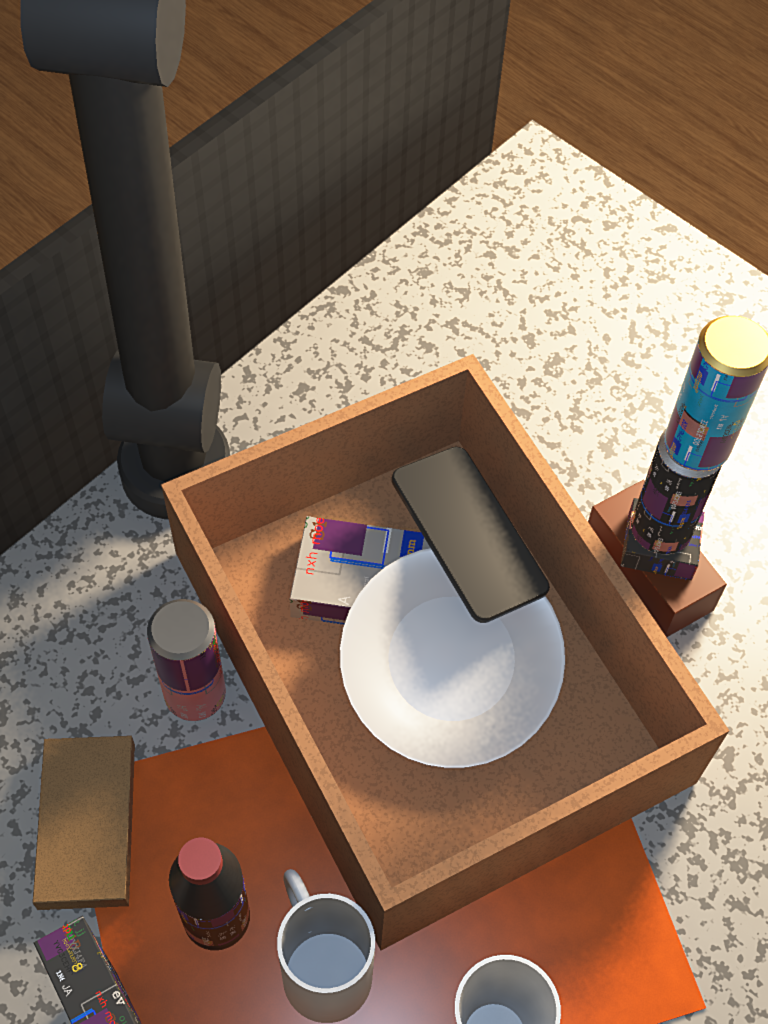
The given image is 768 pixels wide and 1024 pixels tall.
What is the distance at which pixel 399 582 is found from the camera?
1.241m

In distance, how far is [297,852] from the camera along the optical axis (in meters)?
1.181

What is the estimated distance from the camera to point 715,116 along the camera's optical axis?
2.663 m

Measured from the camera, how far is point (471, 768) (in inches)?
47.94

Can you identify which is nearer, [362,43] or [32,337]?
[32,337]

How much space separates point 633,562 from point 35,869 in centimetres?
55.6

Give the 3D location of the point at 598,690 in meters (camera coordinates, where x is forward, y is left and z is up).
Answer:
(1.256, -0.186, -0.154)

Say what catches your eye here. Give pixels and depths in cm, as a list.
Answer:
- can (717, 392): 103.0 cm
- box (85, 823): 116.6 cm

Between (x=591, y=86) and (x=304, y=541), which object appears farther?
(x=591, y=86)

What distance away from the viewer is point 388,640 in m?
1.235

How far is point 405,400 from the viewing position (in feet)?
4.171

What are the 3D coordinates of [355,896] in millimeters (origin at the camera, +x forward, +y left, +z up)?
(1149, 23, -304)

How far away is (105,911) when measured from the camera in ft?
3.785

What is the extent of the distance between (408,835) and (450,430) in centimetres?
38.3

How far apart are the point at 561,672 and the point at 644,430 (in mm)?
301

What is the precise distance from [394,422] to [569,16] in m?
1.763

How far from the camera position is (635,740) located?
48.58 inches

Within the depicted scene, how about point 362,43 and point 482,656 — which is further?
point 362,43
